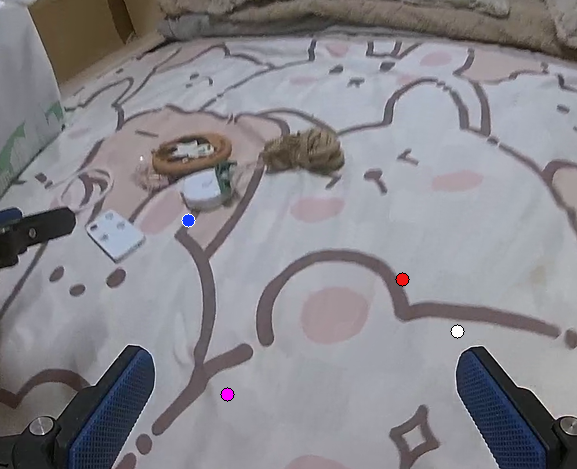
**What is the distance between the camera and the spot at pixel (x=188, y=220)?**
About 33 centimeters.

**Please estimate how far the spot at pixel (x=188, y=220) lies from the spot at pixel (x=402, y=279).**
About 21 centimeters apart.

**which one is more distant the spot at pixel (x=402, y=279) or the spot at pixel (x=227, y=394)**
The spot at pixel (x=402, y=279).

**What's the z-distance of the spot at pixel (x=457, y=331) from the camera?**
19 centimeters, roughly.

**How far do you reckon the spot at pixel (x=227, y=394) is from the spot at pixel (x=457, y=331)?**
That's roughly 14 centimeters.

